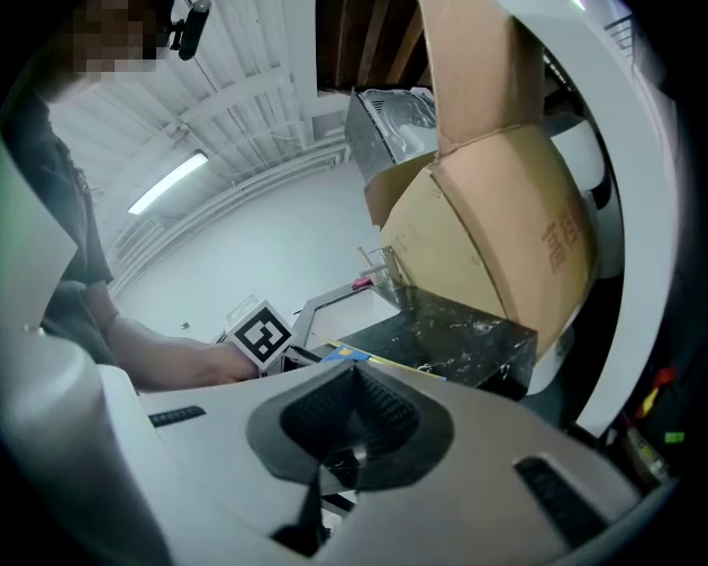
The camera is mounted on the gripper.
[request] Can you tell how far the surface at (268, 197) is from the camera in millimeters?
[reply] It's 2385mm away.
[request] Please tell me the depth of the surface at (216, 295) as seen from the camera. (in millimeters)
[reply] The camera is 2404mm from the surface at (216, 295).
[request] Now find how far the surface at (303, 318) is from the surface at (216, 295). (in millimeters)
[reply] Around 2671mm.
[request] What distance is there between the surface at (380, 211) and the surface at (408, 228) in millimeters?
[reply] Around 319mm.
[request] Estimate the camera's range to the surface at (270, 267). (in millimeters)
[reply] It's roughly 2496mm from the lens.
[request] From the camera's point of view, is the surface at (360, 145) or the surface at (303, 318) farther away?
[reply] That's the surface at (360, 145).
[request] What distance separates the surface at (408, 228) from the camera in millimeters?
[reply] Roughly 381mm.
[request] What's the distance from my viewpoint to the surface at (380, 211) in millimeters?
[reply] Roughly 656mm from the viewpoint.
